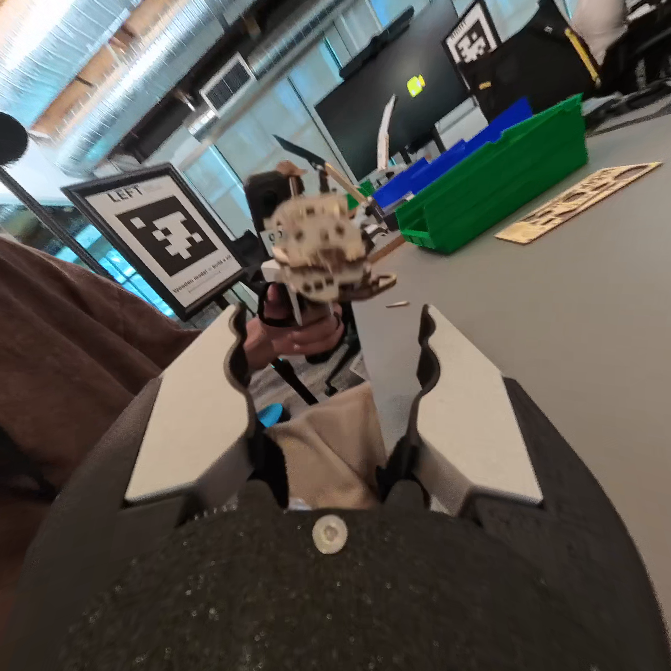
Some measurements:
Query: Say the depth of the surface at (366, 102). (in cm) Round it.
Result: 337 centimetres
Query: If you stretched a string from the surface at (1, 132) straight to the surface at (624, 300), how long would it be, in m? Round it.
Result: 2.14 metres
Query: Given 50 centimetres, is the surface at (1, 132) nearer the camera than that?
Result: no
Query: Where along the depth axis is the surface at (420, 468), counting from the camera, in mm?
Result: 72 millimetres
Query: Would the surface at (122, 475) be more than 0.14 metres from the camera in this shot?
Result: no
